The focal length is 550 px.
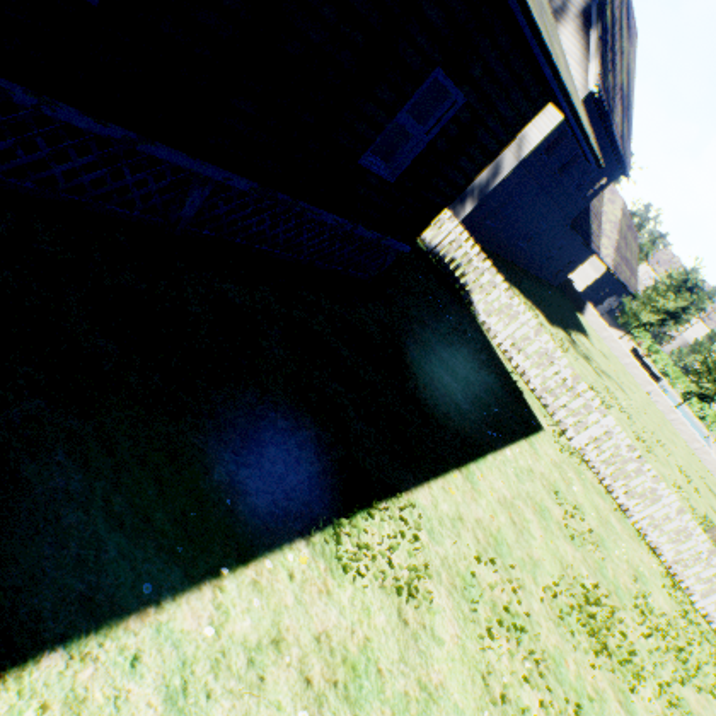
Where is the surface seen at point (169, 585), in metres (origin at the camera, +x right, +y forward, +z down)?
(-1.38, 3.91, 1.69)

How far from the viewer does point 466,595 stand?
6399 mm

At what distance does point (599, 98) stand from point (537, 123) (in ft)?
7.26

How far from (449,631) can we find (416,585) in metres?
0.63

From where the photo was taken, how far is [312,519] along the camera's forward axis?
5453 millimetres

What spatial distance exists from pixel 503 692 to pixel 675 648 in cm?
675

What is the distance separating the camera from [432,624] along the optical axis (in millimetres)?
5603

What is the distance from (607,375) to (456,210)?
43.8ft

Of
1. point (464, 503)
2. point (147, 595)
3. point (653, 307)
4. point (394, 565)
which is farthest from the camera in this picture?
point (653, 307)

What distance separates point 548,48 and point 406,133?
503cm

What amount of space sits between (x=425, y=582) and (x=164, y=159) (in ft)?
17.9

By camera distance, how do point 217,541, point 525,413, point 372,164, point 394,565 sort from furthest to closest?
point 525,413 > point 372,164 > point 394,565 > point 217,541

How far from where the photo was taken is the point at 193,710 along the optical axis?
3414 millimetres

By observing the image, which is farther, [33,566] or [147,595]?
[147,595]

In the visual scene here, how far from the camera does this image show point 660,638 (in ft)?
32.4

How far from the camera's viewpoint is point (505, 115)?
9.32 m

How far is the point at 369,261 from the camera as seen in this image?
38.0 ft

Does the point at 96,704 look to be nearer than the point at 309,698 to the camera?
Yes

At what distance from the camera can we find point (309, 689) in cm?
408

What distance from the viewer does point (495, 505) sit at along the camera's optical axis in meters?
8.67

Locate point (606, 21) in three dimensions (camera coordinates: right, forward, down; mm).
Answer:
(9089, 20941, -12105)

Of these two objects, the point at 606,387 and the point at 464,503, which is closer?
the point at 464,503

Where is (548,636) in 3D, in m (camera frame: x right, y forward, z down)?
(2.64, 7.08, 3.87)
